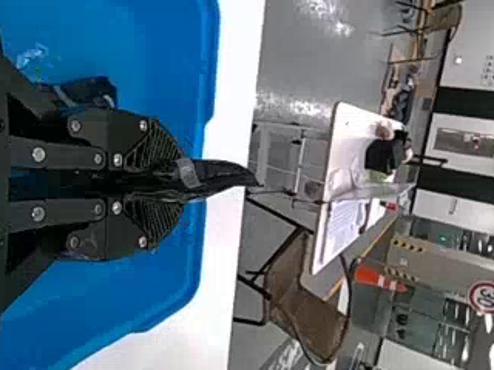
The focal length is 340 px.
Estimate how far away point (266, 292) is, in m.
1.470
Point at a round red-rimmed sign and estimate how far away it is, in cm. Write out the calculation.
Location: (487, 293)
Edge pixels: (483, 313), (493, 282)
Apparent size = sqrt((493 - 483)**2 + (313 - 282)**2) = 33 px
Real size ~ 44.0 cm
Distance = focal length * real size / apparent size = 340 * 44.0 / 33 = 453.3 cm
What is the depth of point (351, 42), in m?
3.078
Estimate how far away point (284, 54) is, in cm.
216.9
